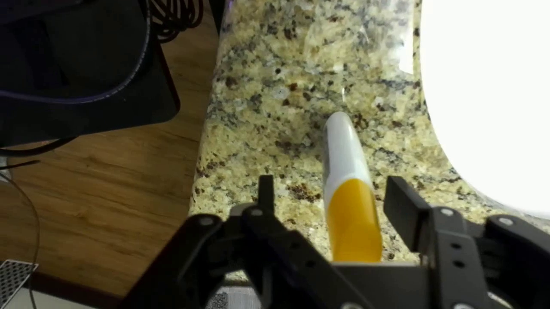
Q1. how far is point (336, 151) from the yellow lid at pixel (353, 219) in real life
A: 10cm B: 5cm
A1. B

Q2. Point (336, 151) or point (37, 262), farther from camera?
A: point (37, 262) B: point (336, 151)
A2. A

Q3. Looking at this photo, is the yellow lid at pixel (353, 219) farther from the camera than point (122, 257)?
A: No B: Yes
A3. A

